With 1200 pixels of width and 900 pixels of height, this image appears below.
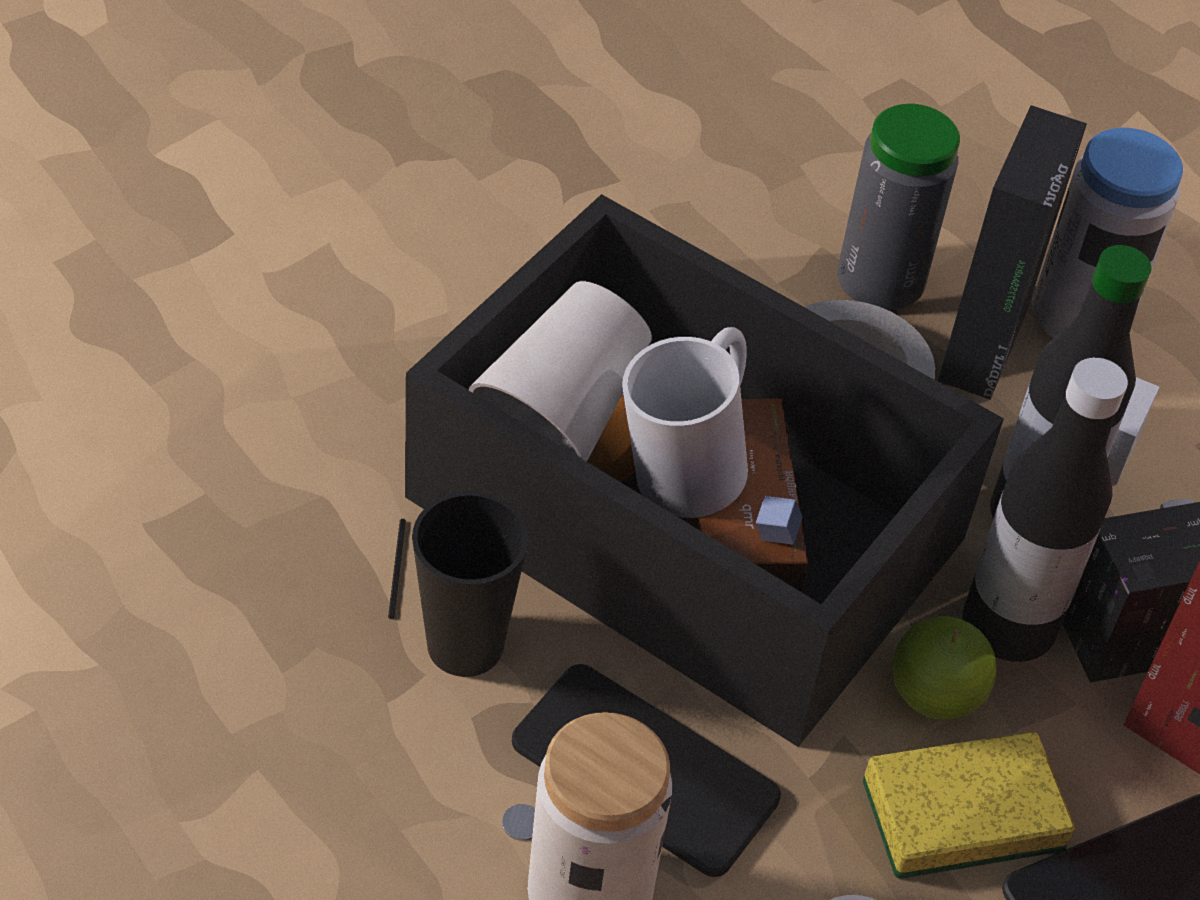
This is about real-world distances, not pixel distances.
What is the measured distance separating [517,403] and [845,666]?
0.832ft

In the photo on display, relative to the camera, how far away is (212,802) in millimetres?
1273

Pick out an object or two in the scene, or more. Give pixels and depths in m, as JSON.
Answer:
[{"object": "coin", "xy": [519, 822], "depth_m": 1.277}]

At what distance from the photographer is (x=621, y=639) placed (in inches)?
53.77

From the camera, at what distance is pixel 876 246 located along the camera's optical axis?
1.510 meters

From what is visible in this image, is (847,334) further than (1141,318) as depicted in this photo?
No

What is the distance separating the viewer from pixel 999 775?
4.241ft

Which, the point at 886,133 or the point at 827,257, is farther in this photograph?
the point at 827,257

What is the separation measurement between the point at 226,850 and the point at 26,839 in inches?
4.40

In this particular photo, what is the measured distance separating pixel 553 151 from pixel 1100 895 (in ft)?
2.233

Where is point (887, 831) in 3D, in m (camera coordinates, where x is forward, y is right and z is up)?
(1.276, 0.165, -0.218)

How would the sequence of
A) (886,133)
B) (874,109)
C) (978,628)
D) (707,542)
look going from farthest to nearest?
(874,109) → (886,133) → (978,628) → (707,542)

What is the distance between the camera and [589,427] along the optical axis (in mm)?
1304

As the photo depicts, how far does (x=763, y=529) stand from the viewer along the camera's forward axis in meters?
1.315

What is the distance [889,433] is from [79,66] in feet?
2.249

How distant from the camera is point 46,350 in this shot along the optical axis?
1481 mm

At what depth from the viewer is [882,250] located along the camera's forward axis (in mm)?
1510

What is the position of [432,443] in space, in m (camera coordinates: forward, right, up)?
(1.363, -0.102, 0.004)
